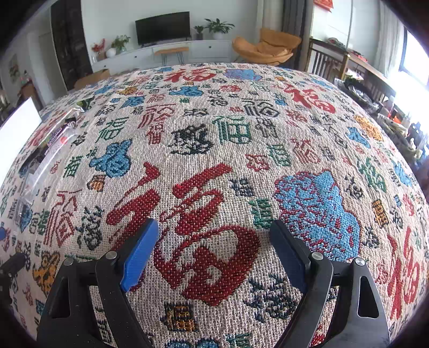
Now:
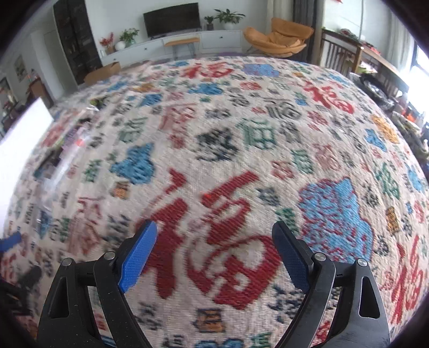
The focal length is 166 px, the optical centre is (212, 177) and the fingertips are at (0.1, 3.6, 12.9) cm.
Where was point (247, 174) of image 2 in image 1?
[221, 166]
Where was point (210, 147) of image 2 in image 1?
[185, 142]
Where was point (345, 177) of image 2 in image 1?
[326, 169]
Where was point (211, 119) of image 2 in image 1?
[189, 117]
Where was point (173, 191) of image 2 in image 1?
[147, 183]
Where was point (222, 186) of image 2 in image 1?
[195, 178]
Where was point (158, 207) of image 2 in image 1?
[131, 198]
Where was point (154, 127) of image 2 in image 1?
[134, 125]
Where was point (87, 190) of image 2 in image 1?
[67, 184]
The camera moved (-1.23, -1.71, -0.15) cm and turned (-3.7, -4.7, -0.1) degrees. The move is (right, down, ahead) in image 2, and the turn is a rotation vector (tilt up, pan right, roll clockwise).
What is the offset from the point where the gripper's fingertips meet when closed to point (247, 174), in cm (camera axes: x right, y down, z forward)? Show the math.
In image 1: (221, 166)
Lens distortion: small
With the camera's turn undone = (221, 166) rotated by (3.7, 4.7, 0.1) degrees = (235, 155)
Parallax in y = 155 - 174 = -19 px
Pixels from centre = 155 - 177 = -22 px
Depth = (focal length * move down - pixels from centre * move ahead) / parallax = (166 * (-1.71) - (-22) * (-0.15)) / (-19) = (-283.86 - 3.3) / (-19) = -287.16 / (-19) = 15.1 cm
Right of the camera = (x - centre x) * depth / focal length = (247 - 212) * 15.1 / 166 = 3.2 cm
Down from the camera = (y - centre y) * depth / focal length = (174 - 177) * 15.1 / 166 = -0.3 cm
Offset = (right, down, depth) - fingertips = (3.2, -0.3, 15.1) - (0.1, 3.6, 12.9) = (3.1, -3.9, 2.2) cm
If I closed now, would that point be between the fingertips? no
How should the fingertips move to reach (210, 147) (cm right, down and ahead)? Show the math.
In image 1: (185, 142)
Lens distortion: small
With the camera's turn undone = (185, 142) rotated by (3.7, 4.7, 0.1) degrees = (199, 131)
Parallax in y = 131 - 147 = -16 px
Pixels from centre = 131 - 177 = -46 px
Depth = (focal length * move down - pixels from centre * move ahead) / parallax = (166 * (-1.71) - (-46) * (-0.15)) / (-16) = (-283.86 - 6.9) / (-16) = -290.76 / (-16) = 18.2 cm
Right of the camera = (x - centre x) * depth / focal length = (210 - 212) * 18.2 / 166 = -0.2 cm
Down from the camera = (y - centre y) * depth / focal length = (147 - 177) * 18.2 / 166 = -3.3 cm
Offset = (right, down, depth) - fingertips = (-0.2, -3.3, 18.2) - (0.1, 3.6, 12.9) = (-0.3, -6.9, 5.3) cm
If I closed now, would that point be between the fingertips? no
